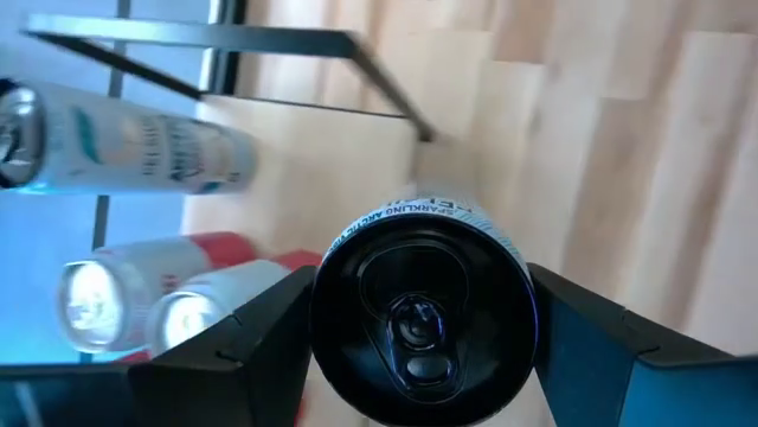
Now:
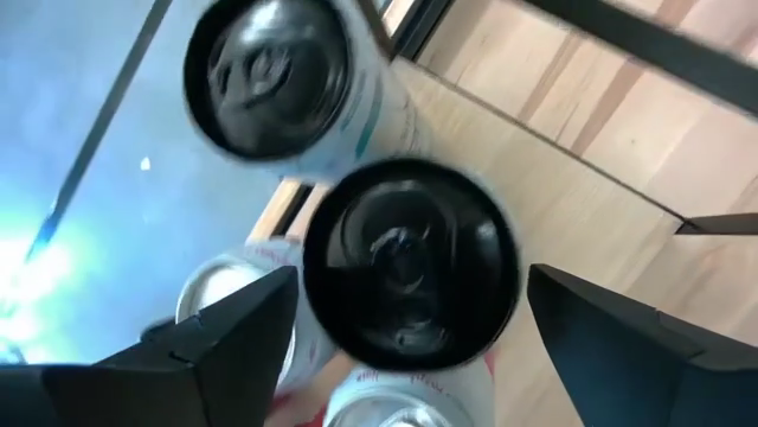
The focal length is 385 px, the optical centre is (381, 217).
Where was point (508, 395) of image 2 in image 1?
hidden
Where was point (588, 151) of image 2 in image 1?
[369, 102]
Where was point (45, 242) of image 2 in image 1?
hidden
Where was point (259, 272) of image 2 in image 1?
[90, 262]
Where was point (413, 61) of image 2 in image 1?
[234, 95]
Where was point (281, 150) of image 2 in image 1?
[32, 175]
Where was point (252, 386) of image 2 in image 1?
on the gripper
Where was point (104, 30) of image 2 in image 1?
hidden
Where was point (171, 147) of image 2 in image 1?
hidden
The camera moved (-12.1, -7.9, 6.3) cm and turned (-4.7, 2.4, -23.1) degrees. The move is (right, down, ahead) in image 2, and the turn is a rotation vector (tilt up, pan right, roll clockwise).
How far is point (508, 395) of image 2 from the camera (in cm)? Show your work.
Same point in image 1: hidden, so can't triangulate
Estimated depth ~ 23.3 cm
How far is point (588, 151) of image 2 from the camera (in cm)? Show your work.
Same point in image 1: (369, 102)
Lens distortion: small
With the camera's turn undone = (369, 102) rotated by (4.7, -2.4, 23.1) degrees = (407, 69)
Disparity in x = 407 - 588 = -181 px
Pixels from centre = 407 - 381 = 26 px
Depth = (focal length * move right - pixels from centre * move ahead) / disparity = (385 * (-12.1) - 26 * 6.3) / (-181) = (-4658.5 - 163.8) / (-181) = -4822.3 / (-181) = 26.6 cm
